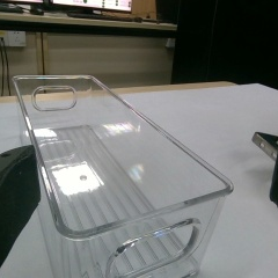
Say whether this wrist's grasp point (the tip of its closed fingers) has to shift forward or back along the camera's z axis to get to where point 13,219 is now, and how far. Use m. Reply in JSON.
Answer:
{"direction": "back", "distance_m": 0.038}

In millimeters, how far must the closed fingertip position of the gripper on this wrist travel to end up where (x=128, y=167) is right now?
158

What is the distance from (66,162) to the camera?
0.278 m

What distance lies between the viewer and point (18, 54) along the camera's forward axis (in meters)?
1.343

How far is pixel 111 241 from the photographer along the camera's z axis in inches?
4.62

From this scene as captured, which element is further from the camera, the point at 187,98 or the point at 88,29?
the point at 88,29

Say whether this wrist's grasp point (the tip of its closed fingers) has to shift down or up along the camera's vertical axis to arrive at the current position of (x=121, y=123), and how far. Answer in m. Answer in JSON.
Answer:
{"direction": "up", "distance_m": 0.024}

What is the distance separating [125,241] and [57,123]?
25.2 cm

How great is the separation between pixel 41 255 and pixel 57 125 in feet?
0.648

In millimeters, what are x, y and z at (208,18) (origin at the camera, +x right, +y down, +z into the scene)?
(400, -705, 1473)

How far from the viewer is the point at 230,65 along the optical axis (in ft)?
5.191

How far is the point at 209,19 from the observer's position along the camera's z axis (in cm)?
147.9

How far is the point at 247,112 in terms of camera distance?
0.491 meters

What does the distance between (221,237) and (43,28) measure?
1090 millimetres

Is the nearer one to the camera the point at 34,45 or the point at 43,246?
the point at 43,246

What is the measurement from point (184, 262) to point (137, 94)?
40.2cm

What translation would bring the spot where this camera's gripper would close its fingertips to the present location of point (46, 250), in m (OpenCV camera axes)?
(-0.072, 0.074, 0.065)

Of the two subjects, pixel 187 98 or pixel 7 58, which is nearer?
pixel 187 98

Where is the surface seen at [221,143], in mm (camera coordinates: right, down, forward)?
(118, 6, 364)

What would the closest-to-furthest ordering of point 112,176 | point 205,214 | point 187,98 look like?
point 205,214 → point 112,176 → point 187,98

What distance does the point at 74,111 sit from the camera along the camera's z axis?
34.0cm

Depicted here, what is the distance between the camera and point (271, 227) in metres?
0.224

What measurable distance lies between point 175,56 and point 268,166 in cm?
129.8

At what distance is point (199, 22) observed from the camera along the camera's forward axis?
4.823 ft

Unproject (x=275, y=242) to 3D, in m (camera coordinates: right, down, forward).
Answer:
(0.112, 0.085, 0.209)

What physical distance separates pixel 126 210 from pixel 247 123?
0.309 metres

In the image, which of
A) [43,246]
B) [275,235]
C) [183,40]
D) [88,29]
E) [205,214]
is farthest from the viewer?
[183,40]
